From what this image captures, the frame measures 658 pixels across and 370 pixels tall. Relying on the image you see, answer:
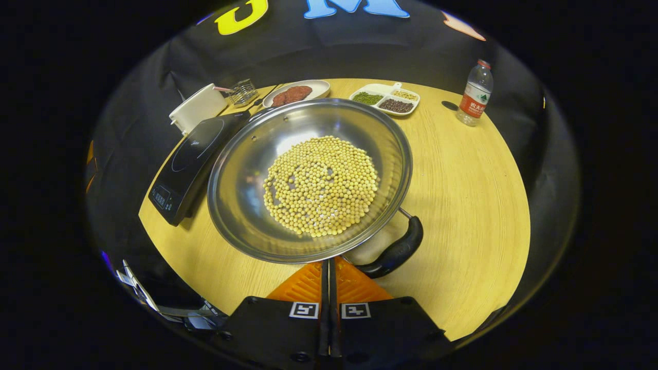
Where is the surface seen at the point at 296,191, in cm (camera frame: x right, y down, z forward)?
(-4.6, 0.5, 22.2)

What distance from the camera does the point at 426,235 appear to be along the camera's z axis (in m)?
0.180

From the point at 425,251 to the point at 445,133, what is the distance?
26.9cm

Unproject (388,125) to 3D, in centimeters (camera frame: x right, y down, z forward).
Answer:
(7.2, -8.9, 18.1)

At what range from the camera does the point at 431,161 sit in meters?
0.238

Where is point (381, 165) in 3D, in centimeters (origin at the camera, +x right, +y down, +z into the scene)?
(6.5, -3.3, 19.9)

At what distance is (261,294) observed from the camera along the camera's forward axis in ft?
0.552

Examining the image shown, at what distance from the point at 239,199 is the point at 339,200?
136 mm

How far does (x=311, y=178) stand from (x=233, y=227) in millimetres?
128

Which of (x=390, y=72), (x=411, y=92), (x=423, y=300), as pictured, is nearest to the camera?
(x=423, y=300)

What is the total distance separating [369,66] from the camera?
41.7cm

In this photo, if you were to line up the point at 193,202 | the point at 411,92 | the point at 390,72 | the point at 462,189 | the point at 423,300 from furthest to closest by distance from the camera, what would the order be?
the point at 390,72 → the point at 411,92 → the point at 193,202 → the point at 462,189 → the point at 423,300

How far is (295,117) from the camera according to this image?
9.63 inches

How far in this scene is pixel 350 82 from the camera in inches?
17.87

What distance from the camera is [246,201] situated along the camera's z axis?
20.8 centimetres

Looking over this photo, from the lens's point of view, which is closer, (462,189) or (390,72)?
(462,189)

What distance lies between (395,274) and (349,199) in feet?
0.400

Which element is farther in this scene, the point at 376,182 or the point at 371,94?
the point at 371,94

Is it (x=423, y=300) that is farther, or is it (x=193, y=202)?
(x=193, y=202)

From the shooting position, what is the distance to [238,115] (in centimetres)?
34.1

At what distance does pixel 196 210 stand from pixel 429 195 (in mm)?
434

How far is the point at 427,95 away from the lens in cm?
35.8
